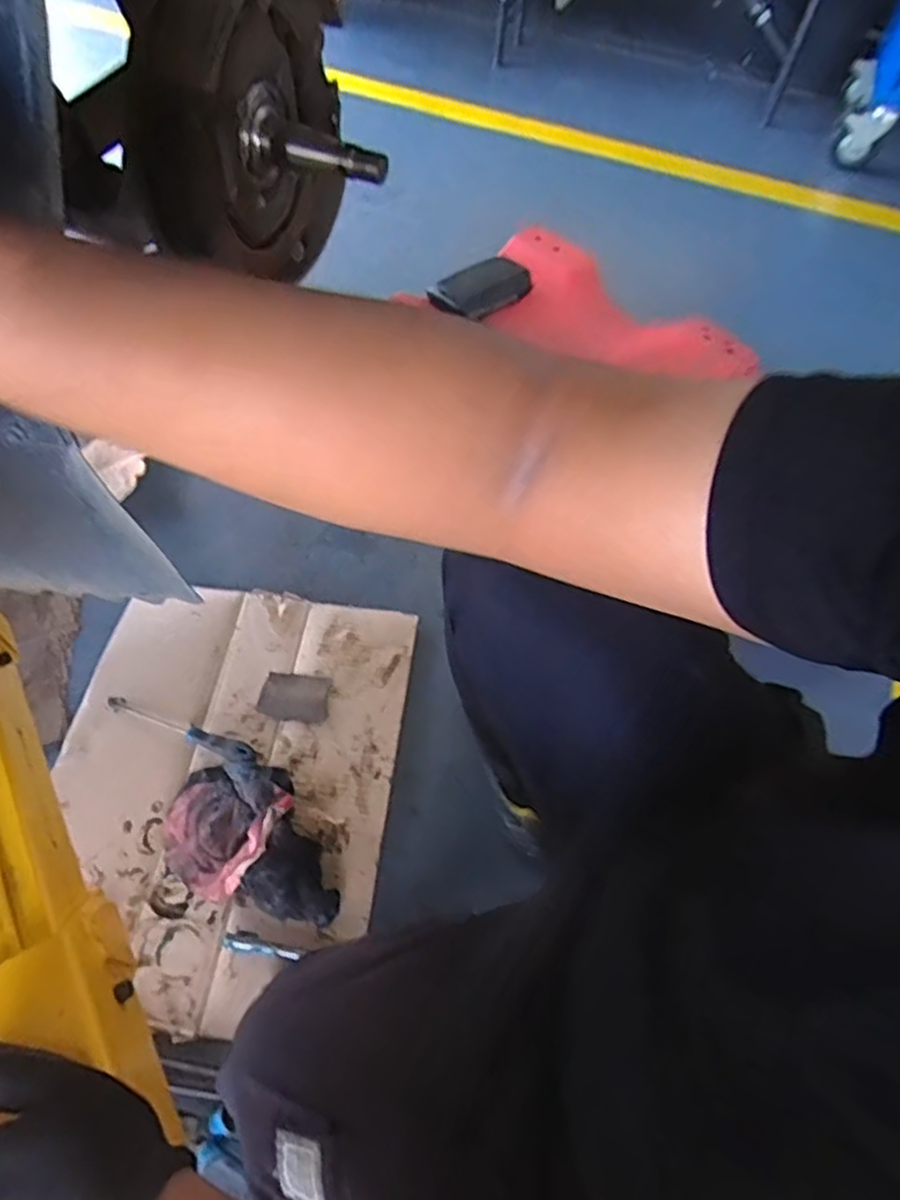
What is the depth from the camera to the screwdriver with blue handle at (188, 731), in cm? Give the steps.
Edges: (108, 705), (258, 760)
Real size across the line of sight ≈ 21.7 cm
Size in the image = √((258 − 108)² + (760 − 705)²) = 160 px
Focal length ≈ 670 px
Depth = focal length × real size ÷ size in the image = 670 × 21.7 ÷ 160 = 90.9 cm
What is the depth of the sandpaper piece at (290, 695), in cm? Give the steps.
Edges: (258, 698), (329, 698)
Real size across the line of sight ≈ 10.1 cm
Size in the image = 329 − 258 = 71 px
Depth = focal length × real size ÷ size in the image = 670 × 10.1 ÷ 71 = 95.3 cm
